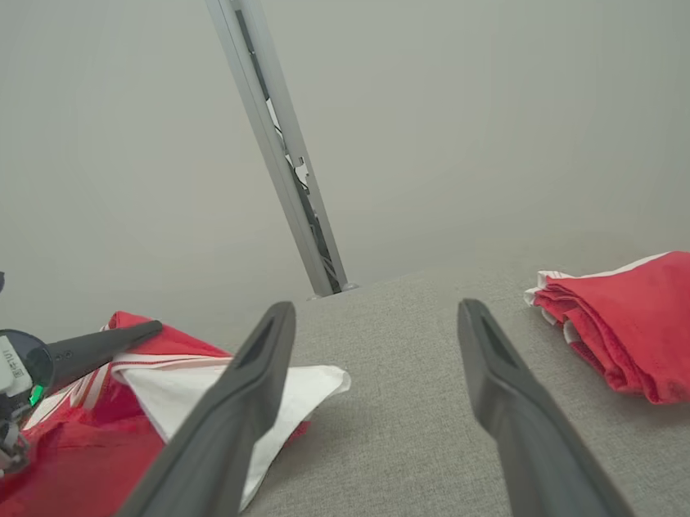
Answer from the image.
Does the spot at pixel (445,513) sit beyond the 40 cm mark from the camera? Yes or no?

No.

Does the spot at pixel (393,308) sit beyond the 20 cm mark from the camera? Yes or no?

Yes.

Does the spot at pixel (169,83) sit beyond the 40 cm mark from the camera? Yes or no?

Yes.

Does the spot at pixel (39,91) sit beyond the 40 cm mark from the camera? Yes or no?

Yes.

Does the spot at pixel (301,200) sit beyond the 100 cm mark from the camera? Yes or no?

No.

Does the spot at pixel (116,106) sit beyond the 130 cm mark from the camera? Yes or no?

No.

